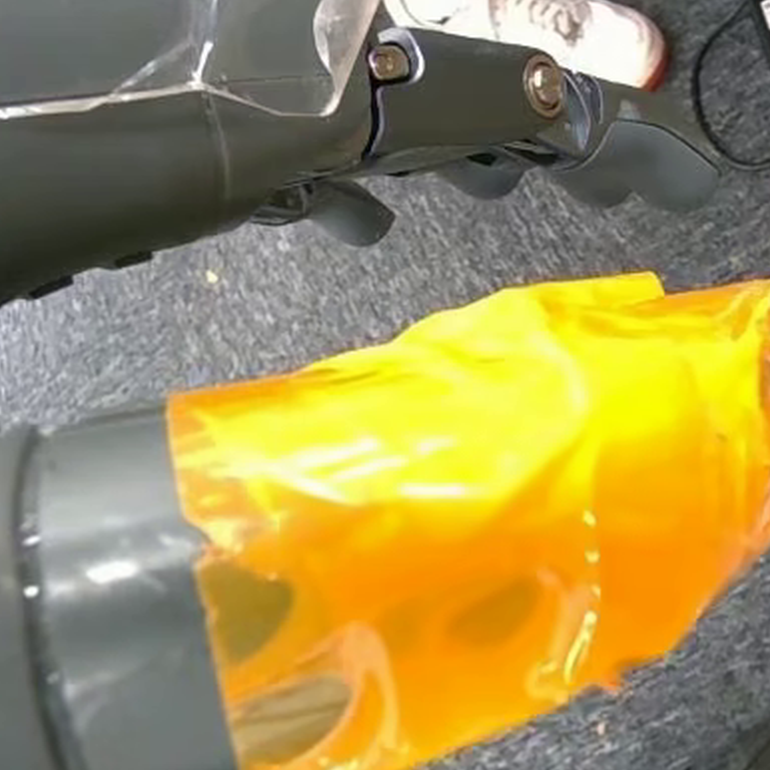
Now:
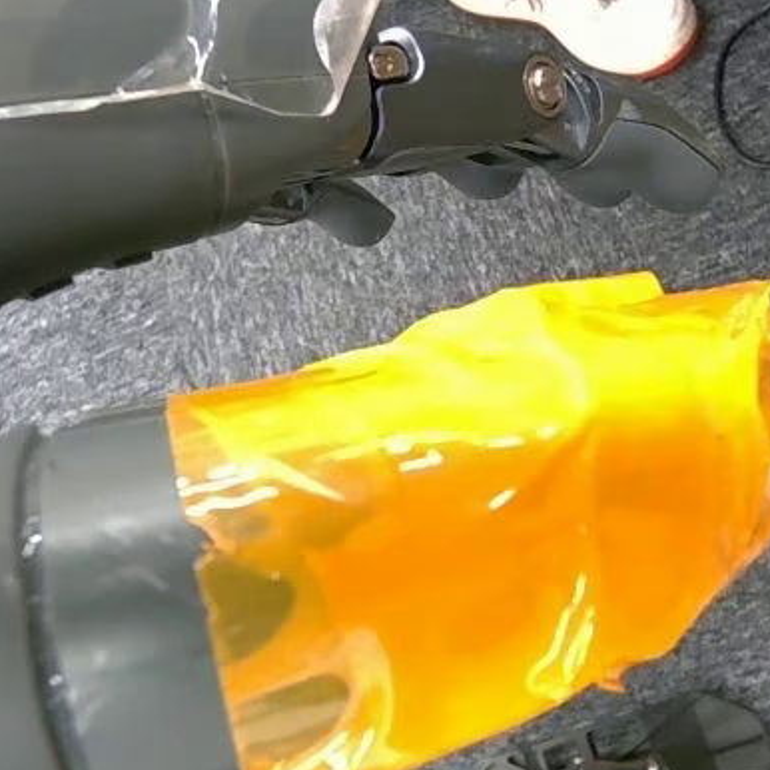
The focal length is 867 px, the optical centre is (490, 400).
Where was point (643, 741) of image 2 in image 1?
[745, 768]
